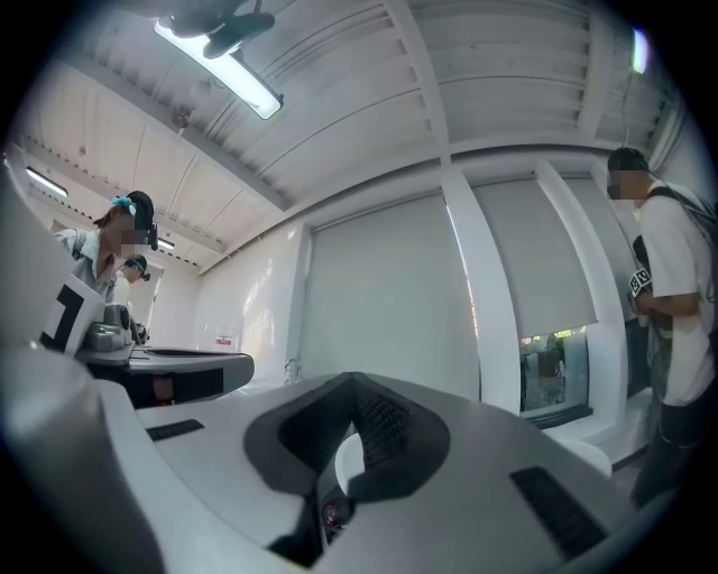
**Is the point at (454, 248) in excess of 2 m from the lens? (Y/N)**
N

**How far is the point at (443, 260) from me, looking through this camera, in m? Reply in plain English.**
Looks like 1.22 m.

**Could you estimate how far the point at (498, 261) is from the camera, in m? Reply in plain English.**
0.90 m or so.

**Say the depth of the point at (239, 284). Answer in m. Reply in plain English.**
Roughly 2.25 m from the viewpoint.

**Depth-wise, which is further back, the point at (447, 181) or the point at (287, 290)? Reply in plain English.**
The point at (287, 290) is the farther one.

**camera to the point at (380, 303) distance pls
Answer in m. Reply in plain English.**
That's 1.35 m.

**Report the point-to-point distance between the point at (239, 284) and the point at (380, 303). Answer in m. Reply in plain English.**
Just about 2.16 m.

